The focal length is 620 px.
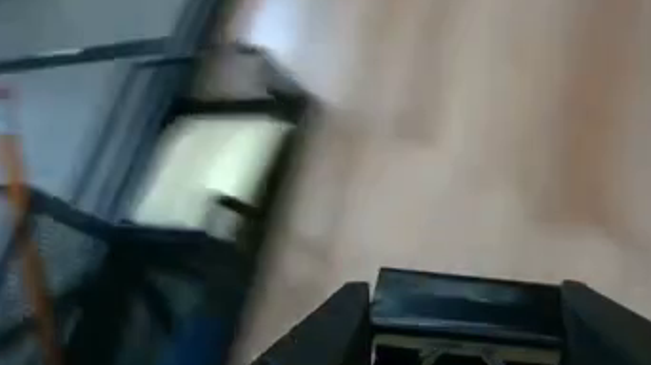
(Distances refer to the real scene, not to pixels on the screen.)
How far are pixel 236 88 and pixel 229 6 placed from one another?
0.309 feet

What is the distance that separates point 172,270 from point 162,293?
0.013 meters

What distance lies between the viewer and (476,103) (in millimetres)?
307

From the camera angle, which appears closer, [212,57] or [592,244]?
[592,244]

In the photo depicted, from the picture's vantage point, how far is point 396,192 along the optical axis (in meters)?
0.310

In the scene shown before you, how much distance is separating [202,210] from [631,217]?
0.217m

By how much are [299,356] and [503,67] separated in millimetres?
262

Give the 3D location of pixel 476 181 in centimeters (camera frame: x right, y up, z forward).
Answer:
(7.2, 0.1, 28.7)

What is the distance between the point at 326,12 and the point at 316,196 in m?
0.135

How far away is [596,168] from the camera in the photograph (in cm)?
25.6

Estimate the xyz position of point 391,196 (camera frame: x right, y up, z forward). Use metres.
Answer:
(0.034, -0.007, 0.311)

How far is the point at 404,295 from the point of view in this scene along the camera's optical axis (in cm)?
9.8

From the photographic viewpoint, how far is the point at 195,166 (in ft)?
1.241

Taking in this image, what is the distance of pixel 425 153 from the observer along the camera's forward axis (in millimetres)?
312

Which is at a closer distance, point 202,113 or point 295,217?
point 295,217

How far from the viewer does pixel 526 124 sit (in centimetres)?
28.6

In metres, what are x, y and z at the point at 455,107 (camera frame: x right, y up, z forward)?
(0.068, 0.039, 0.314)

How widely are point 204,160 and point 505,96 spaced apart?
178 mm

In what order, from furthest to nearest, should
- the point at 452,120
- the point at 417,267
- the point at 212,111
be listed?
the point at 212,111 > the point at 452,120 > the point at 417,267

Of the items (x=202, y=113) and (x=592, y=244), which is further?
(x=202, y=113)

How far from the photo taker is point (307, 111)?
369 mm

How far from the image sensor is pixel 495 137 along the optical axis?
0.293m

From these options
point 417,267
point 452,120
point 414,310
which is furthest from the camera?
point 452,120
